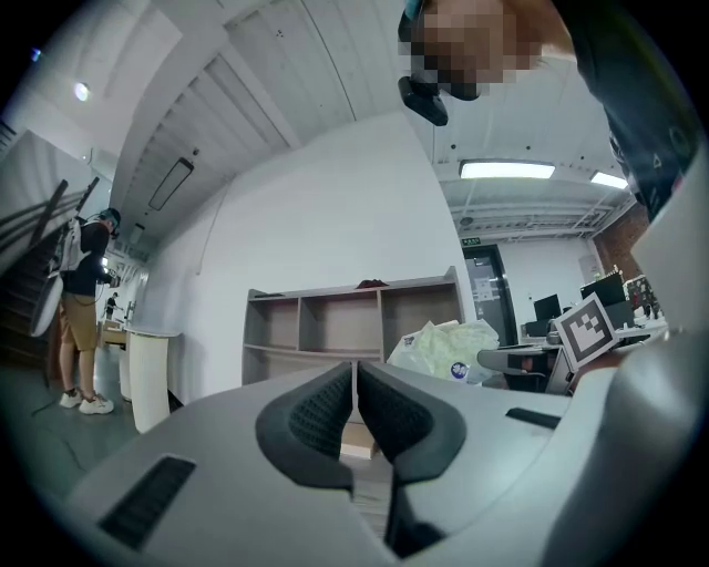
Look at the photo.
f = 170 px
In this image, the depth of the shelf seen at (334, 327) is roughly 732 millimeters.
Of the surface at (297, 261) and the surface at (278, 169), the lower depth value goes to the surface at (297, 261).
The camera is separated from the surface at (459, 191) by 2119 millimeters.
